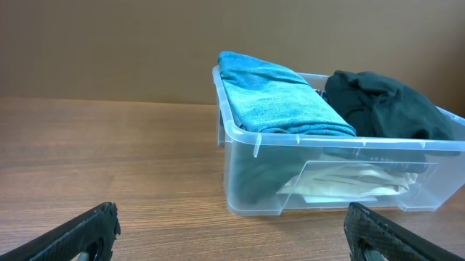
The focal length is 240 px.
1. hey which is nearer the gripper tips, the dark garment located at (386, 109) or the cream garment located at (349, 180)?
cream garment
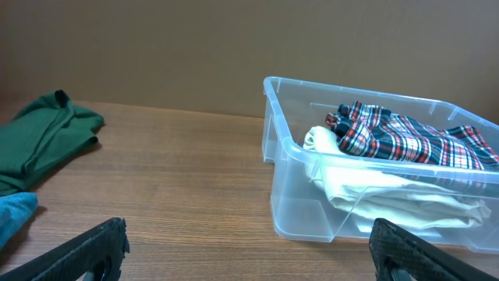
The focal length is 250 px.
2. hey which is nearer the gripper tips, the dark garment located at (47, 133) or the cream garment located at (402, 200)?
cream garment
